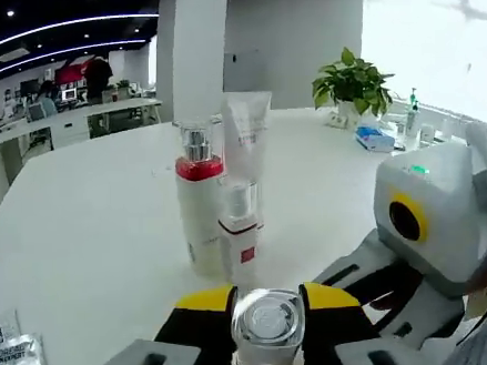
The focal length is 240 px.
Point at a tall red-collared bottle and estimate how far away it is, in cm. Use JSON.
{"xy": [199, 166], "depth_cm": 19.5}
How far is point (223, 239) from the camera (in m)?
0.203
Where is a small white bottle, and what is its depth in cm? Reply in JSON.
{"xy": [237, 216], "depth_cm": 19.1}
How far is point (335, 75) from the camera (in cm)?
95.1
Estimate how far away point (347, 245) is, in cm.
28.6
